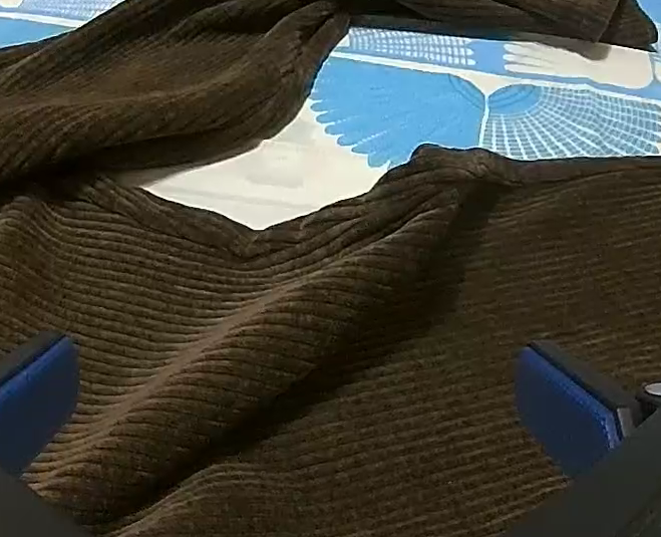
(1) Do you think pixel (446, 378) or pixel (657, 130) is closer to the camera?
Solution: pixel (446, 378)
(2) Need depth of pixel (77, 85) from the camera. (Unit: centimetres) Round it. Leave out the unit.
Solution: 51
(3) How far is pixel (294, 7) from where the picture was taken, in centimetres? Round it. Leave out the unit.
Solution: 57
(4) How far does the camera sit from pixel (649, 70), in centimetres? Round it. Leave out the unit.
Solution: 58
